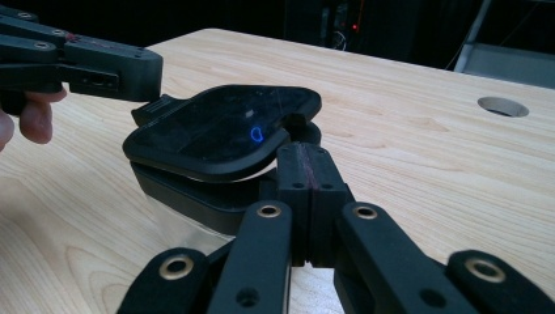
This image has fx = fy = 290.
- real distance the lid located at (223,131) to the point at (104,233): 13cm
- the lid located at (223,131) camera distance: 13cm
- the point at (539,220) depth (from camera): 20cm
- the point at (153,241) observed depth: 19cm
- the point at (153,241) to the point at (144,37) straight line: 126cm
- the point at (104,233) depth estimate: 19cm
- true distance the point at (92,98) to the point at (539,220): 46cm
